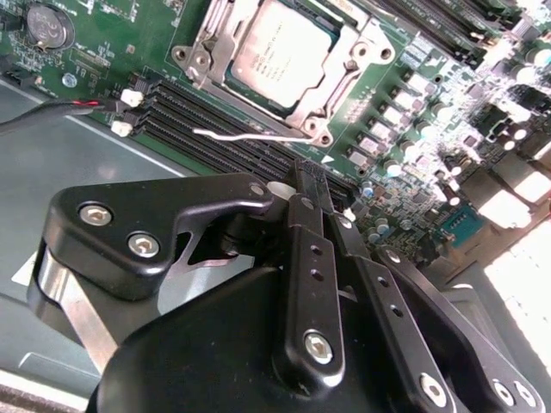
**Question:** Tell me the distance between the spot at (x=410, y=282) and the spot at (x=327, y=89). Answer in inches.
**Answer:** The actual distance between the spot at (x=410, y=282) and the spot at (x=327, y=89) is close to 4.5 inches.

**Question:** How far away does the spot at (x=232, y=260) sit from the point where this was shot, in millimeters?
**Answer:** The spot at (x=232, y=260) appears at a camera distance of 112 millimeters.

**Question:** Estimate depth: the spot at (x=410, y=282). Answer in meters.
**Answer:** In camera coordinates, the spot at (x=410, y=282) has a depth of 0.108 meters.

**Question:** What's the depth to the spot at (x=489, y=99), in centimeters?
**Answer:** From the lens, the spot at (x=489, y=99) is about 18.5 centimeters away.

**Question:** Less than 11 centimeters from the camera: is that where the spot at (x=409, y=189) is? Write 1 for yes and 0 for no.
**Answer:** 0

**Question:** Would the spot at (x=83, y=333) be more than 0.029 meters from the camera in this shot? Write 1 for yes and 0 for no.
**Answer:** 1

